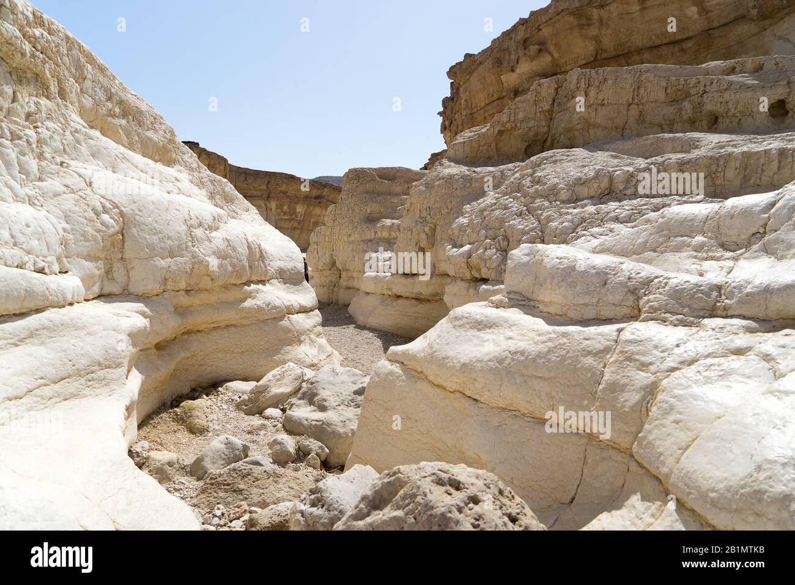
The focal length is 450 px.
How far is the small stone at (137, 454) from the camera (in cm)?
348.8
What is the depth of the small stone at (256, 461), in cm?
354.5
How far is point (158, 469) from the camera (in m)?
3.451
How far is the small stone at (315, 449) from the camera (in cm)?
403.5
